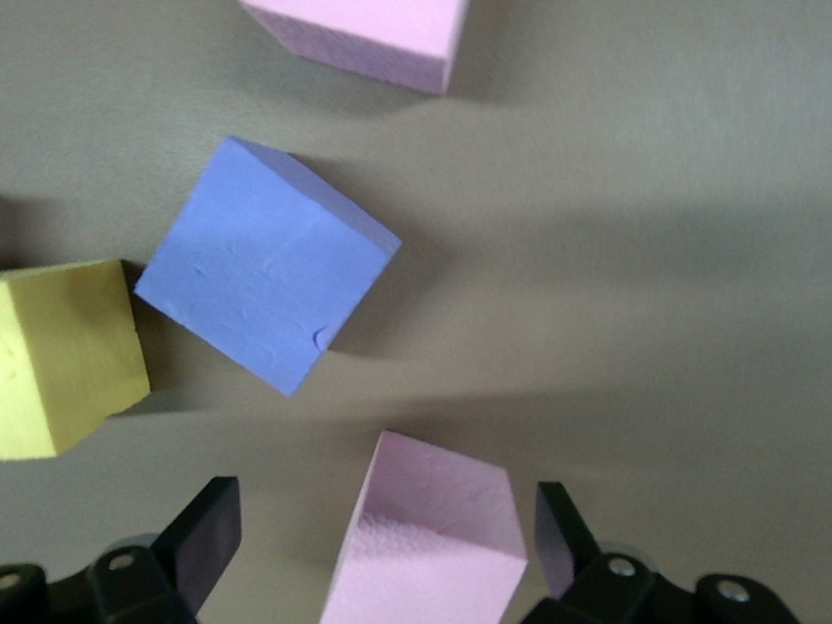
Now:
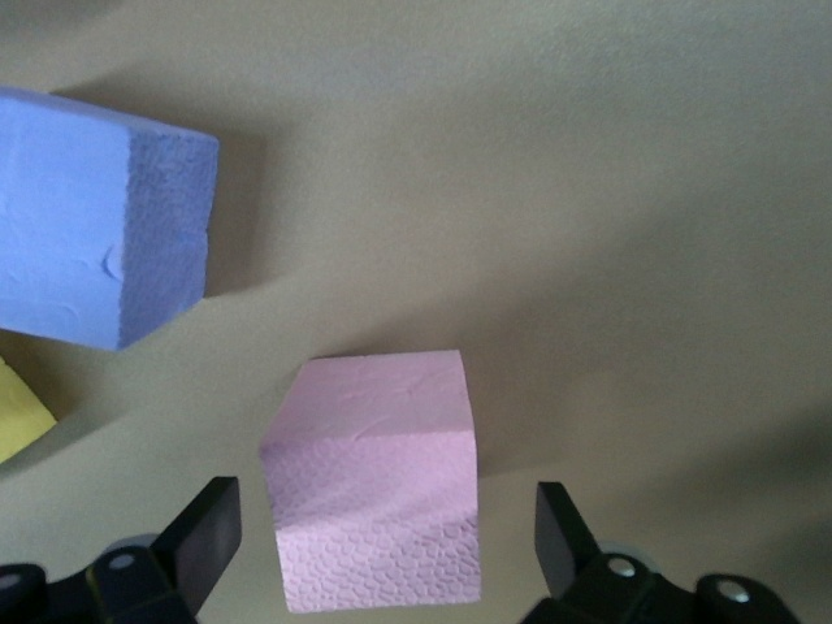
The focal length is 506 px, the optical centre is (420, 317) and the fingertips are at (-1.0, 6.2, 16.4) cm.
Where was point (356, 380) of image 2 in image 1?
[428, 470]
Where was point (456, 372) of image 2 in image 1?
[506, 494]
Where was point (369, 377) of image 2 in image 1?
[438, 471]
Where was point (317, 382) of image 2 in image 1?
[397, 460]
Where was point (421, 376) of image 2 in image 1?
[479, 487]
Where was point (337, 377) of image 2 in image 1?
[412, 460]
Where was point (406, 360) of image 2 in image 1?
[465, 464]
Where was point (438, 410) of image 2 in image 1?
[498, 529]
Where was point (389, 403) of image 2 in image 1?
[458, 506]
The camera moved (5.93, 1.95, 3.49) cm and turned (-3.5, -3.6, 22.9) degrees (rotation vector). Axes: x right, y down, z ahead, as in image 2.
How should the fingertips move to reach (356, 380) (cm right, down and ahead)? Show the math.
In image 1: (428, 470)
Lens distortion: small
Corrected for the turn = (428, 470) rotated by (3.5, 3.6, -22.9) degrees = (511, 417)
Disparity in x = 511 - 356 = 155 px
Pixels from centre = 511 - 420 = 91 px
Depth = (focal length × move right - pixels from centre × move ahead) / disparity = (506 × 5.93 - 91 × 3.49) / 155 = (3000.58 - 317.59) / 155 = 2682.99 / 155 = 17.3 cm
Right of the camera = (x - centre x) × depth / focal length = (356 - 420) × 17.3 / 506 = -2.2 cm
Down from the camera = (y - centre y) × depth / focal length = (380 - 317) × 17.3 / 506 = 2.2 cm
Offset = (right, down, depth) - fingertips = (-2.2, 2.2, 17.3) - (-1.0, 6.2, 16.4) = (-1.2, -4.0, 0.9) cm
Would closing now pinch that exact spot? no
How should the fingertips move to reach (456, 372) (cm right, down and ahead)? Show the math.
In image 1: (506, 494)
Lens distortion: small
Corrected for the turn = (506, 494) rotated by (3.5, 3.6, -22.9) degrees = (593, 410)
Disparity in x = 593 - 456 = 137 px
Pixels from centre = 593 - 420 = 173 px
Depth = (focal length × move right - pixels from centre × move ahead) / disparity = (506 × 5.93 - 173 × 3.49) / 137 = (3000.58 - 603.77) / 137 = 2396.81 / 137 = 17.5 cm
Right of the camera = (x - centre x) × depth / focal length = (456 - 420) × 17.5 / 506 = 1.2 cm
Down from the camera = (y - centre y) × depth / focal length = (372 - 317) × 17.5 / 506 = 1.9 cm
Offset = (right, down, depth) - fingertips = (1.2, 1.9, 17.5) - (-1.0, 6.2, 16.4) = (2.2, -4.3, 1.1) cm
Would closing now pinch that exact spot? no
